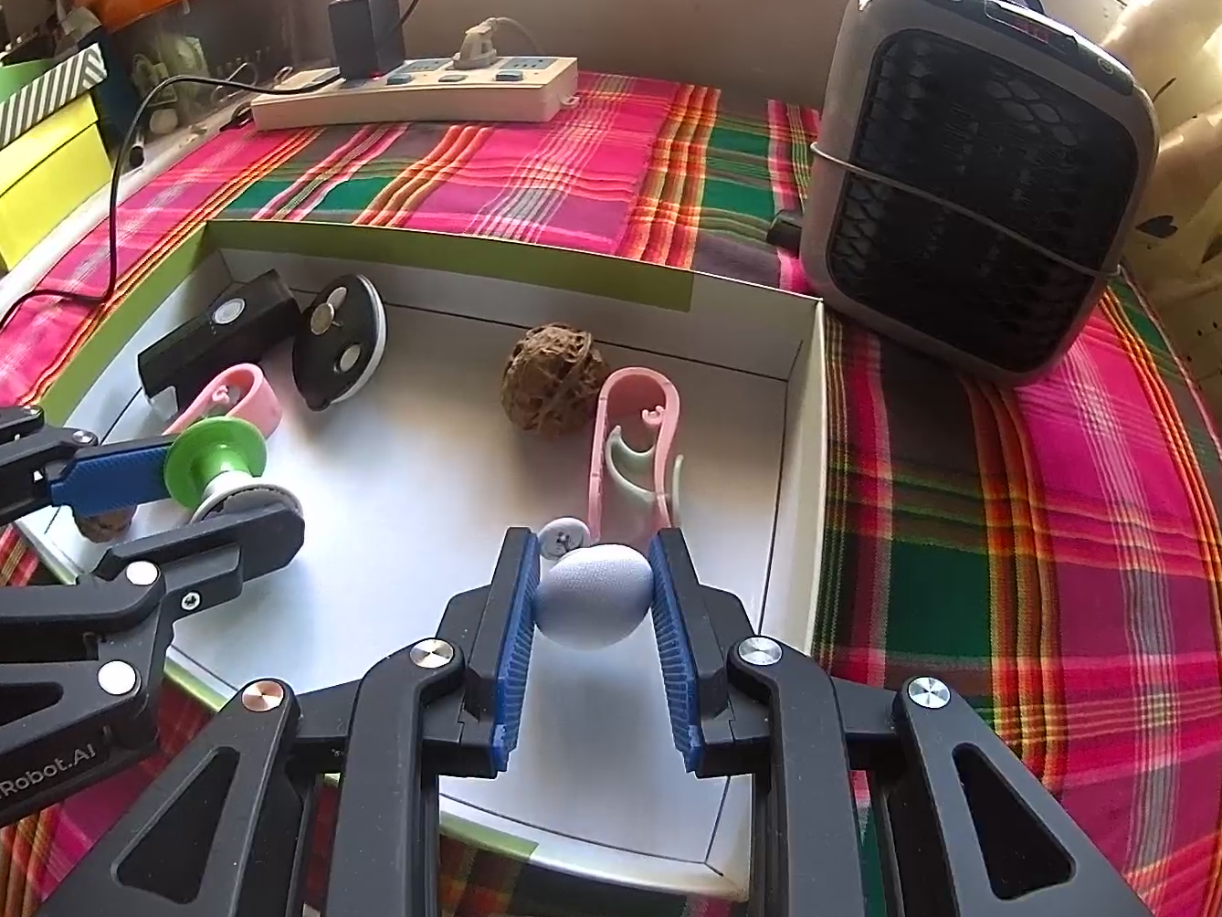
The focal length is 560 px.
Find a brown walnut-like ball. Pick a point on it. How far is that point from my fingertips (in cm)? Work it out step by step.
Where the fingertips would meet: pixel (591, 560), depth ≈ 12.9 cm
Brown walnut-like ball: pixel (553, 379), depth ≈ 14.4 cm
Ahead = object depth - fingertip depth = 14.4 - 12.9 = 1.5 cm
Right of the fingertips ≈ -1.0 cm
Down from the fingertips ≈ -4.3 cm
Distance = √(ahead² + right² + down²) = √(1.5² + (-1.0)² + (-4.3)²) = 4.7 cm
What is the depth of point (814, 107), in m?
0.395
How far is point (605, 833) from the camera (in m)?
0.095
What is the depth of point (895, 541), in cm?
14.0
